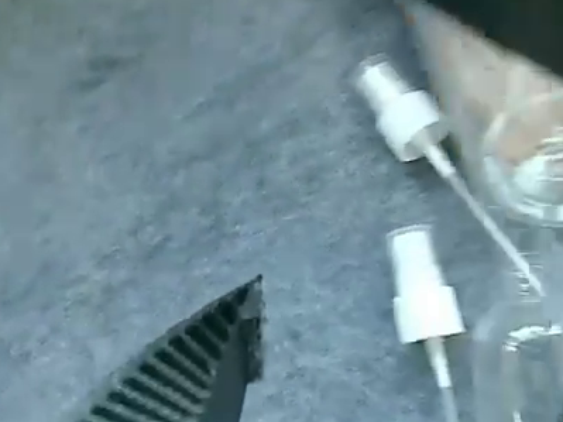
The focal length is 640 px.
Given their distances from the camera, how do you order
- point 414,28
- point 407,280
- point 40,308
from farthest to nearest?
point 40,308 → point 414,28 → point 407,280

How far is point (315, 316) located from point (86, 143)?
133 millimetres

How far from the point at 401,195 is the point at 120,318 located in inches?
5.08

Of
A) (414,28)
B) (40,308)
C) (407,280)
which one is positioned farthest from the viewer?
(40,308)

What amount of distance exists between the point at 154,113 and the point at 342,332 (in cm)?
12.8

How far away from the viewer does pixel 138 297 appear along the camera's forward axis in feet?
0.894

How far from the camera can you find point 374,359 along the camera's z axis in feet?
0.798

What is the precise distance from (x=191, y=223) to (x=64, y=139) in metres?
0.078

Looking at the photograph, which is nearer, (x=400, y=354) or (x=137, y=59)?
(x=400, y=354)

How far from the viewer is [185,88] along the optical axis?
286mm

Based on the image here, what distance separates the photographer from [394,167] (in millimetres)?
255

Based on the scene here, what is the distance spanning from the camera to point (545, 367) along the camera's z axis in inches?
8.99

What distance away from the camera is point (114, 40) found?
0.984 ft

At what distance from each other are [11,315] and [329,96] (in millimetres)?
171

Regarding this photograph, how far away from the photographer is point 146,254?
0.903 feet

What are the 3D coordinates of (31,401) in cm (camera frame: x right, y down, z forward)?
(-10.8, 8.2, 27.7)

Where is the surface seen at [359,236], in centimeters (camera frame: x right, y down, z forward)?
(3.1, 1.0, 25.3)

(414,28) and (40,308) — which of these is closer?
(414,28)

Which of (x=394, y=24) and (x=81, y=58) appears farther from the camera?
(x=81, y=58)

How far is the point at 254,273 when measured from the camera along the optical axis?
0.858 ft

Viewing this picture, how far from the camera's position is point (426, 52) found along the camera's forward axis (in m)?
0.258

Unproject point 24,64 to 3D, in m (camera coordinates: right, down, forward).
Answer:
(-0.125, -0.072, 0.311)

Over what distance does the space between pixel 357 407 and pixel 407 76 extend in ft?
0.433
